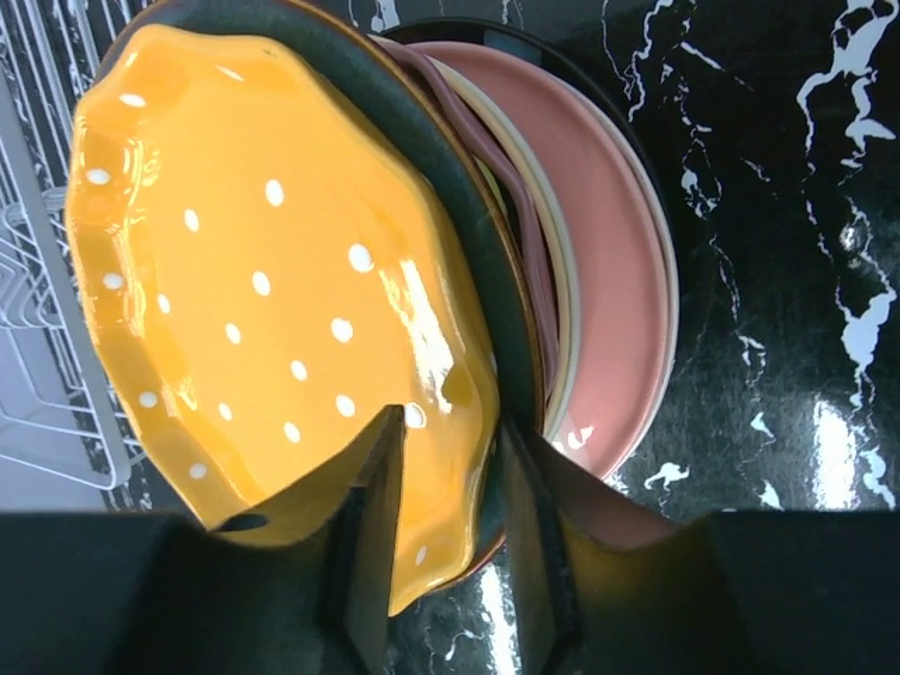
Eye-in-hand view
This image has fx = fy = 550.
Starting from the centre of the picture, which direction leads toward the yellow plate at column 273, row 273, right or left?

Left.

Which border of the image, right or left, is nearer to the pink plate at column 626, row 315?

Right.

